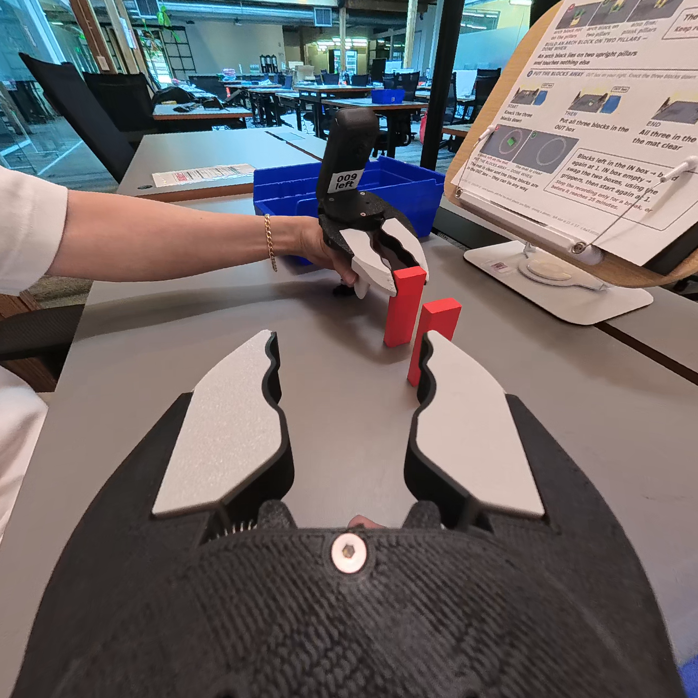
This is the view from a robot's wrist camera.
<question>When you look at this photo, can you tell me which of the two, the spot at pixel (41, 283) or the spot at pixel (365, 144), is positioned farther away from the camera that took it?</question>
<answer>the spot at pixel (41, 283)</answer>
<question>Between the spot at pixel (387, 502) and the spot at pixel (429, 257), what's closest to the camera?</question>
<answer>the spot at pixel (387, 502)</answer>
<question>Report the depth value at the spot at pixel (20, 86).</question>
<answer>401.3cm</answer>
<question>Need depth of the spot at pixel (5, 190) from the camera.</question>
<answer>26.1cm</answer>
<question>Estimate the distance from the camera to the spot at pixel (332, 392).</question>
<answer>28.7cm</answer>
